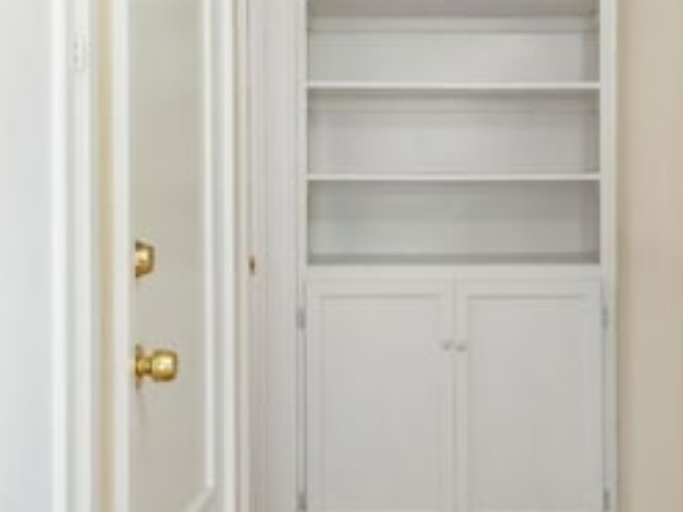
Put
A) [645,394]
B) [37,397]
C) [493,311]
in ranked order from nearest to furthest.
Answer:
1. [37,397]
2. [645,394]
3. [493,311]

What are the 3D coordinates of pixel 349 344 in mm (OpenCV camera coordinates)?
(38, 298, 3445)

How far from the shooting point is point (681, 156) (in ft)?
7.82

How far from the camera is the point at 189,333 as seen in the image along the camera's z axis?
7.11 ft

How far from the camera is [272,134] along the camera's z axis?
3.39 metres

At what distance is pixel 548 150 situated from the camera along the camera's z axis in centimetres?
370

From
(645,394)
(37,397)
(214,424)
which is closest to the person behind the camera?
(37,397)

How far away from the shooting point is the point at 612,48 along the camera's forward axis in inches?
129

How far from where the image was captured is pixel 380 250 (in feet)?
12.4

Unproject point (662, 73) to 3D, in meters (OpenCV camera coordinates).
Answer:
(0.87, -0.50, 2.61)

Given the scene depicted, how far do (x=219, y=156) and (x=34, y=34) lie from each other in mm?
1048

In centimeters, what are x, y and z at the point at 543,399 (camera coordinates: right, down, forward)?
(70, 49, 339)

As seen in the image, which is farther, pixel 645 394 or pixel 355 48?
pixel 355 48

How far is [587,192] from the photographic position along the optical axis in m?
3.71

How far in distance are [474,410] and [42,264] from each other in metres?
2.27

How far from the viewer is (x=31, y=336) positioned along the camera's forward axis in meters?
1.34

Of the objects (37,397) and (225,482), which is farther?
(225,482)

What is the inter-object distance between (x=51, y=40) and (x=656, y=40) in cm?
184

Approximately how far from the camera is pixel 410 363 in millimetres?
3427

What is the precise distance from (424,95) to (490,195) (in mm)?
455

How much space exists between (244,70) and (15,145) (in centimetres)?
130

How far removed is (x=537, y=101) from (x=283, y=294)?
1.21m

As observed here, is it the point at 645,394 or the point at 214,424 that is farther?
the point at 645,394
